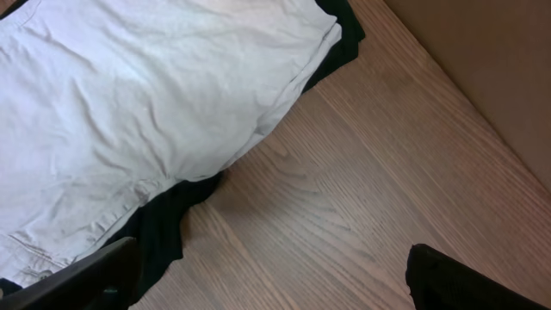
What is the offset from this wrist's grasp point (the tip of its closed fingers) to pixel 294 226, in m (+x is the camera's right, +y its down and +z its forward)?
(0.024, 0.061, 0.278)

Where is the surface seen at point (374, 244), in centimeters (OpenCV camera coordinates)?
(13.3, 12.1, 37.8)

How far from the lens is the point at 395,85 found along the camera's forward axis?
0.402m

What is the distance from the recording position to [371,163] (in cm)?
38.9

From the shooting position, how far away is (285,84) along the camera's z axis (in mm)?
348

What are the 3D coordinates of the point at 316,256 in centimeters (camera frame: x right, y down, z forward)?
(5.3, 13.4, 37.2)

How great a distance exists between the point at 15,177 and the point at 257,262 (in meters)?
0.297

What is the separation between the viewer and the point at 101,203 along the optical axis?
328 millimetres

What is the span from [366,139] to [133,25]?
0.331 meters

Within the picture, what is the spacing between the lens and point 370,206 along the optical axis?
1.257 feet

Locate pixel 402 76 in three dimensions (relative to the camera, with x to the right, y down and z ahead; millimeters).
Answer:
(183, -115, 404)

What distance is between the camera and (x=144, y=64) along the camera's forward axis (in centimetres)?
32.6

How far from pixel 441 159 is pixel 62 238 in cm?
49.8

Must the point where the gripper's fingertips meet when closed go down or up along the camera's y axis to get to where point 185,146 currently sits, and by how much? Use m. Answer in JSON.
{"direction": "up", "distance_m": 0.044}

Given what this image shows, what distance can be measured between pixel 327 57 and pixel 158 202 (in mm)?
290

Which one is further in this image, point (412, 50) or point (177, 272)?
point (412, 50)

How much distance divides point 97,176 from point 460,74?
0.488 m

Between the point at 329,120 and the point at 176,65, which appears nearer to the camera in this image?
the point at 176,65

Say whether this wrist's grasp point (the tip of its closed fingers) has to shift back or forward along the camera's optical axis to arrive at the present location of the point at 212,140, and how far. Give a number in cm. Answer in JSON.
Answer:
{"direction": "forward", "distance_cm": 23.8}

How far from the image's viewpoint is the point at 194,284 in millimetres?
358

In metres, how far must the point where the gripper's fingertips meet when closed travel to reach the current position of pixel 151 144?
0.278

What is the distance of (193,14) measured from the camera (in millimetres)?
342

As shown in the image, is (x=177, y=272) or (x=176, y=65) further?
(x=177, y=272)

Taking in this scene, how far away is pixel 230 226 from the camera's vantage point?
14.50 inches

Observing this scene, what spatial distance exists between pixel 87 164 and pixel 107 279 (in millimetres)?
296
